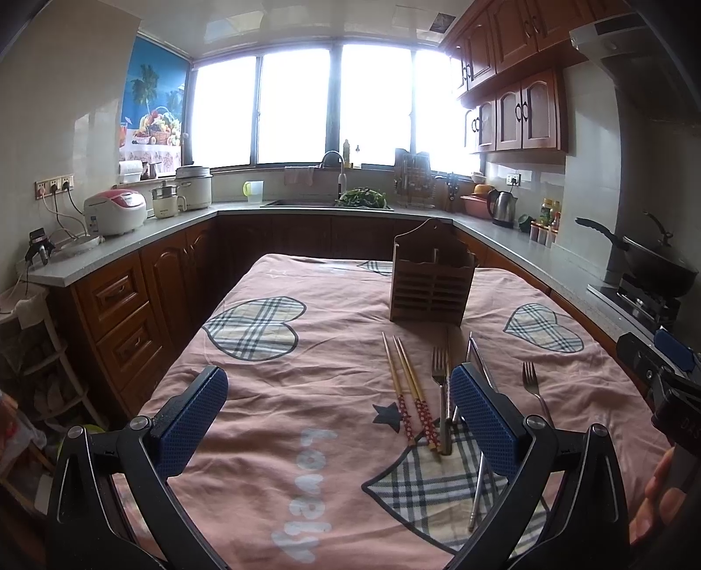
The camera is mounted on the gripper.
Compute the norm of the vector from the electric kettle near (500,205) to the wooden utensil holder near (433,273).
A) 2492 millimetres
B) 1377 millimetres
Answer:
B
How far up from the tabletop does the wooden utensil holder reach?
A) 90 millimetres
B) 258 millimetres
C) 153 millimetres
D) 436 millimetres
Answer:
C
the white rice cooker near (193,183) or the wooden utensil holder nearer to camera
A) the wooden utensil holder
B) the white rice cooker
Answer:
A
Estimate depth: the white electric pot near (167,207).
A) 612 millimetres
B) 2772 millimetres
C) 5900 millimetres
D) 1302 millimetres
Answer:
D
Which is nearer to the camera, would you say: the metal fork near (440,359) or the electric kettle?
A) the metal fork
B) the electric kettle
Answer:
A
